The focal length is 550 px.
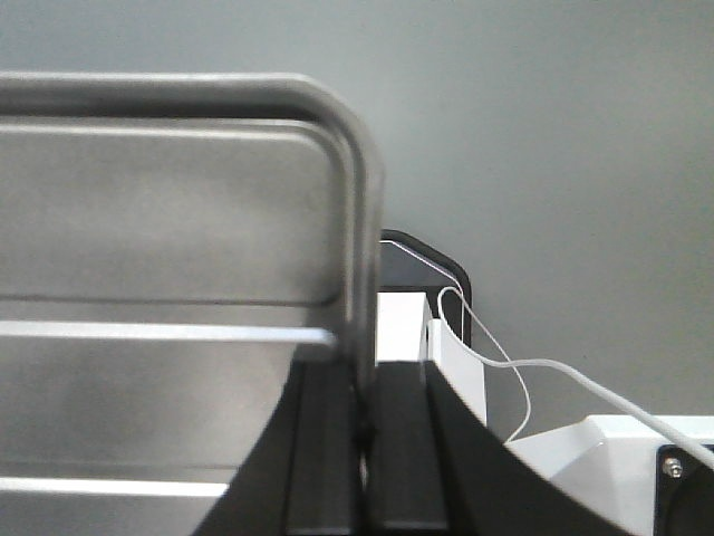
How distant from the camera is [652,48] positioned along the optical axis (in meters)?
1.02

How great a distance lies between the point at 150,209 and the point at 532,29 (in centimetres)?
111.2

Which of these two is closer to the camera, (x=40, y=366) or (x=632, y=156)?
(x=40, y=366)

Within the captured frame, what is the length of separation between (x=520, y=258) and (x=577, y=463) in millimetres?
662

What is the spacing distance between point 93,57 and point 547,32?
3.338 ft

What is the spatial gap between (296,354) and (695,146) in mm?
1147

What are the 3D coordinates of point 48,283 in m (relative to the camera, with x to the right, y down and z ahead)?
(-0.073, 0.008, 0.131)

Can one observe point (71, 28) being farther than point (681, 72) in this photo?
Yes

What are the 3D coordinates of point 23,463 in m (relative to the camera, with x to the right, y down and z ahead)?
(-0.090, 0.058, 0.149)

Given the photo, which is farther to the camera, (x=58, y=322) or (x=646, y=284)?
(x=646, y=284)

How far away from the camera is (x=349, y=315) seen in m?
0.13

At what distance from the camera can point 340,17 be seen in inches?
44.09

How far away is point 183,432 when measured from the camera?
135mm

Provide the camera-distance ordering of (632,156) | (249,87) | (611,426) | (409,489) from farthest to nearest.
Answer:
(632,156) > (611,426) > (249,87) > (409,489)

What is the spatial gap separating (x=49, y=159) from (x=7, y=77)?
19 mm

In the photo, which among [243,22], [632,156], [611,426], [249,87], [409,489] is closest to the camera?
[409,489]

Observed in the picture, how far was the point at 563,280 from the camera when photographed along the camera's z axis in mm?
993

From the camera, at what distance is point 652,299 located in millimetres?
1053

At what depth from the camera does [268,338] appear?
130 mm

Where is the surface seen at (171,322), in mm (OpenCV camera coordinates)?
(-44, 17, 129)

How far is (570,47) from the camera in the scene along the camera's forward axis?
3.345 feet

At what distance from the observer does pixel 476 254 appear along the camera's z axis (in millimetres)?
1027
